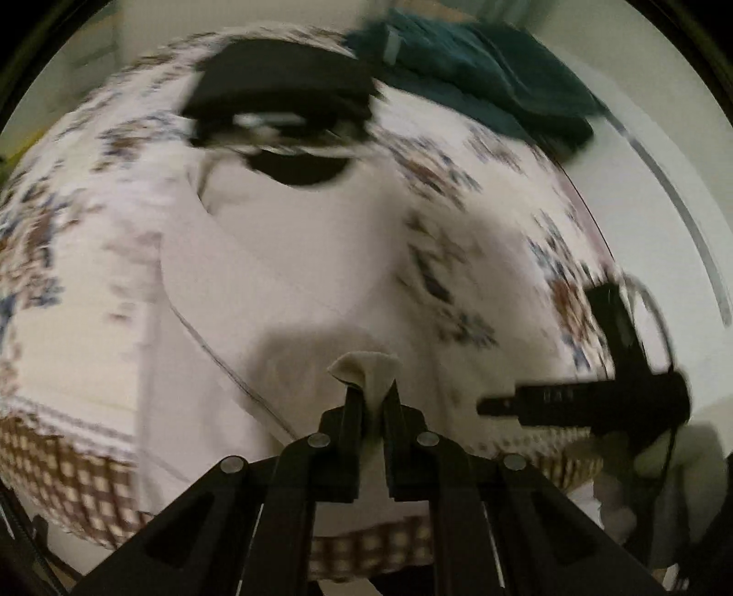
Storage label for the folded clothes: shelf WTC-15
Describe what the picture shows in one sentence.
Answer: A black two-jawed gripper pinches a pale garment lying on a floral cover, with dark folded fabric at the top and another dark device held by a hand at the right.
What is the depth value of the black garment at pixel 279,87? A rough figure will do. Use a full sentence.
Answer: From where the picture was taken, the black garment at pixel 279,87 is about 26cm away.
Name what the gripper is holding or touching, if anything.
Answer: a piece of pale fabric
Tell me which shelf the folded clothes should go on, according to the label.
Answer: The folded clothes should go on shelf WTC-15.
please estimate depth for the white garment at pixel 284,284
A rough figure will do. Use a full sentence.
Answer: From where the picture was taken, the white garment at pixel 284,284 is about 28cm away.
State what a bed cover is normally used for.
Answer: covering a bed
